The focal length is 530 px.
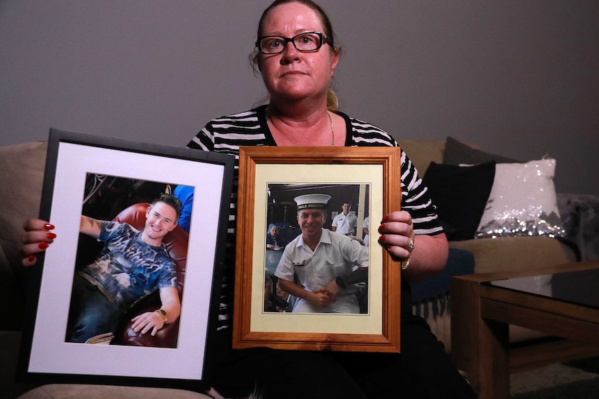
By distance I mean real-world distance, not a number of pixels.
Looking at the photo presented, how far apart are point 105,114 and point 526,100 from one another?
294 centimetres

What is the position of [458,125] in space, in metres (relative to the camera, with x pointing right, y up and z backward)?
(1.05, 0.49, -3.53)

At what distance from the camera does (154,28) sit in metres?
2.48

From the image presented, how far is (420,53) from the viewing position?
11.0 feet

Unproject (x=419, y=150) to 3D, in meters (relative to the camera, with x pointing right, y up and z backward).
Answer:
(0.64, 0.26, -2.85)

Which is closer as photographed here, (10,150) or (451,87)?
(10,150)

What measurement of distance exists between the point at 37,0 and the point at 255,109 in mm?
1597

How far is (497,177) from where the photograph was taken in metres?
2.60

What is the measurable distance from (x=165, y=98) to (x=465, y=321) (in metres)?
1.73

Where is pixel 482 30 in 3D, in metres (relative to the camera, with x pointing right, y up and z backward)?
(1.24, 1.15, -3.62)

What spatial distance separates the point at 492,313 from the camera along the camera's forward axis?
1.38 meters

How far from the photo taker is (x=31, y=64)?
2266 millimetres

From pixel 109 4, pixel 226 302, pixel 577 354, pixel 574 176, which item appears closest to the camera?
pixel 226 302

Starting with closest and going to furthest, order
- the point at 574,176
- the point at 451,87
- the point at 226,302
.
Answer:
the point at 226,302, the point at 451,87, the point at 574,176

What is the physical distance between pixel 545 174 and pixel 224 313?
2.14 m

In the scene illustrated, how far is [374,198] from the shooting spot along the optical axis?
3.09ft

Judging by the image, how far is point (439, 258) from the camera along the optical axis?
43.5 inches

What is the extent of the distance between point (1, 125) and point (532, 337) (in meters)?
2.30

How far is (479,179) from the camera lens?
2514 mm

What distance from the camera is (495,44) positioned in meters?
3.70

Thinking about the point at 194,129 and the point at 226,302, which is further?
the point at 194,129

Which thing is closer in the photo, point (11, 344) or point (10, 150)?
point (11, 344)

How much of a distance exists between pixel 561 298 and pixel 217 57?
77.4 inches
